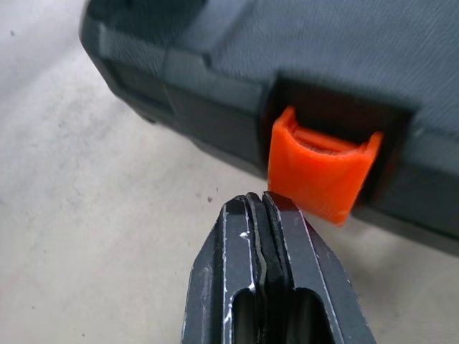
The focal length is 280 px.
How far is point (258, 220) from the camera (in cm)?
7.7
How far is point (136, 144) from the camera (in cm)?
15.6
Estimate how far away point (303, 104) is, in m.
0.080
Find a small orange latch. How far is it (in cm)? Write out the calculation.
Location: (319, 170)
Opposite edges: (272, 139), (363, 181)
Span in the image = sqrt((363 - 272)**2 + (181 - 139)**2) = 100 px
True span ~ 2.7 cm
Distance from the camera = focal length * true span / span in the image = 280 * 2.7 / 100 = 7.6 cm
